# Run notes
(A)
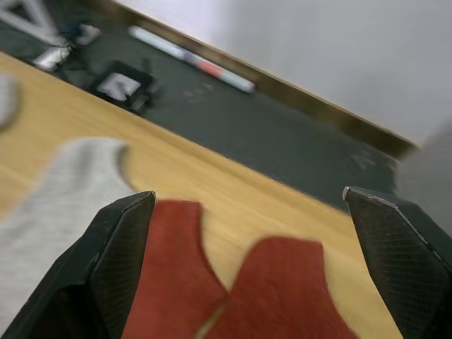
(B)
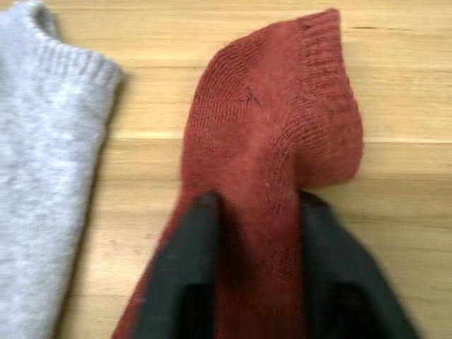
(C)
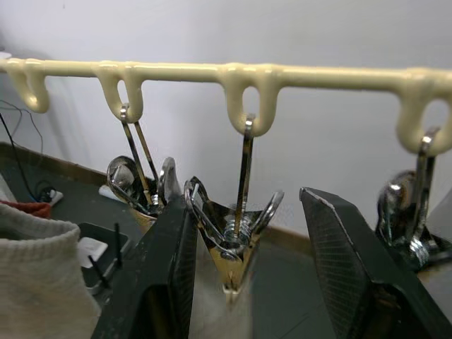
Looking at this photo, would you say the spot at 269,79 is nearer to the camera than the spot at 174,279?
no
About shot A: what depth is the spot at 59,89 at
Looks like 27.4 centimeters.
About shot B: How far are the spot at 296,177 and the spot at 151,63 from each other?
~9.1 centimeters
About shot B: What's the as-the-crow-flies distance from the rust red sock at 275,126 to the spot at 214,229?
roughly 4.1 centimeters
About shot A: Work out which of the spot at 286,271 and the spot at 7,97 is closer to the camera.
The spot at 286,271, I think.
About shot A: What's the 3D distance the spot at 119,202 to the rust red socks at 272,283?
They're about 13.8 centimeters apart.
